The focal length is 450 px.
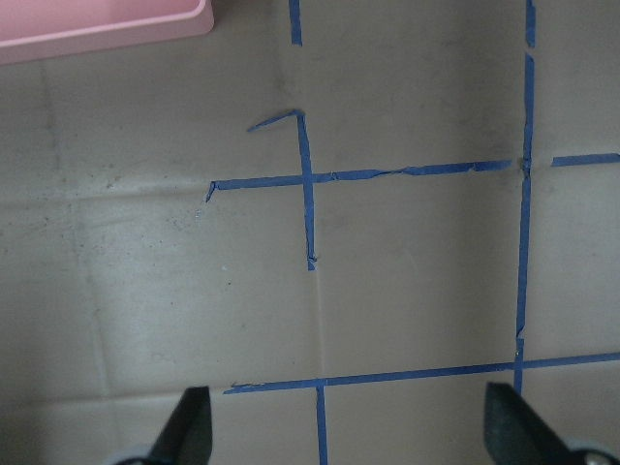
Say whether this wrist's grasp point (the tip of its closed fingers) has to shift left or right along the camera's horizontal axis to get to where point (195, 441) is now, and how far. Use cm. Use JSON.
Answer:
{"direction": "left", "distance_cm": 4.5}

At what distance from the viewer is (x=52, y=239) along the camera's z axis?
48.2 cm

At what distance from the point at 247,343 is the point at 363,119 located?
281 millimetres

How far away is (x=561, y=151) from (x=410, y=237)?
186 millimetres

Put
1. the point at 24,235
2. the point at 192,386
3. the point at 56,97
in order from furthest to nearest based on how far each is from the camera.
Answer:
the point at 192,386
the point at 24,235
the point at 56,97

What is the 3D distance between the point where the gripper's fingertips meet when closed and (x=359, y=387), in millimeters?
401

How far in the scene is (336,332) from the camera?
0.520m

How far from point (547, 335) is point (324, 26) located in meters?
0.431

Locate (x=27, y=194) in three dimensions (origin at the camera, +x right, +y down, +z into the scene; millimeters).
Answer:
(-298, -40, 470)

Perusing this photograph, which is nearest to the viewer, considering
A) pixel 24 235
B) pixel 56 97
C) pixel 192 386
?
pixel 56 97

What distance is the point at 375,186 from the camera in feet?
1.593

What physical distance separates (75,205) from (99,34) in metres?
0.191

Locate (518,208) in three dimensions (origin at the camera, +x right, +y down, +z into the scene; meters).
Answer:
(0.228, -0.026, 0.498)

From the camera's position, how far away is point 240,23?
1.457 feet

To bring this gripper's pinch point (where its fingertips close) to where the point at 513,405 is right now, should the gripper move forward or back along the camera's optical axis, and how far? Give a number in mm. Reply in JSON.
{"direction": "back", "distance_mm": 33}

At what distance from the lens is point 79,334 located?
1.662ft

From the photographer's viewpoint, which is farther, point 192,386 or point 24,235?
point 192,386

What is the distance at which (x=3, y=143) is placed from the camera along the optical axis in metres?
0.458

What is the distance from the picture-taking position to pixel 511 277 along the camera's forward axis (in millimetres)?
516

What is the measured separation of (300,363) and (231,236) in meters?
0.171

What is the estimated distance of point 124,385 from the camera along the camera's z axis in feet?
1.714

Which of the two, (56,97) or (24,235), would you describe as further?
(24,235)

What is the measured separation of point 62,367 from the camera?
0.514 m

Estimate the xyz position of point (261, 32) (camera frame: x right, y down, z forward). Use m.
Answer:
(-0.051, -0.198, 0.447)

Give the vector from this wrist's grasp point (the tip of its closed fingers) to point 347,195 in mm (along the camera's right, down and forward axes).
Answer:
(26, -98, 326)

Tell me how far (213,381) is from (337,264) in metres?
0.200

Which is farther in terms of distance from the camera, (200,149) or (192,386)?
(192,386)
